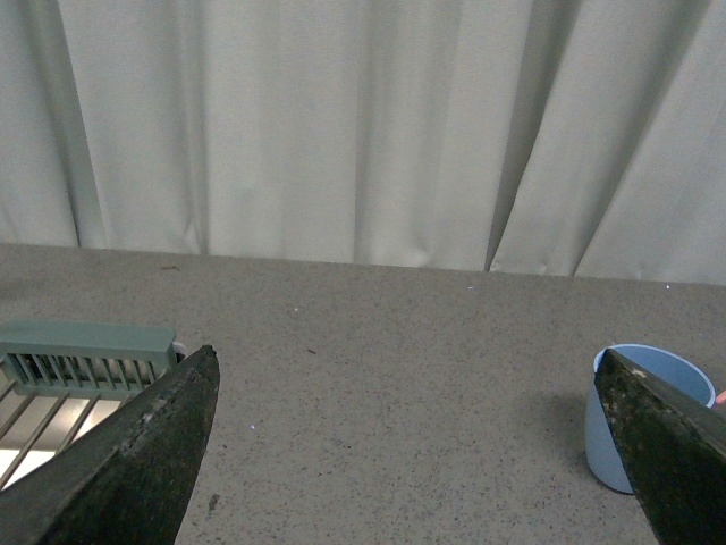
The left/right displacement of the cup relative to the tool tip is 23.3cm to the right.
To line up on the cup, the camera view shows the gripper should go down.
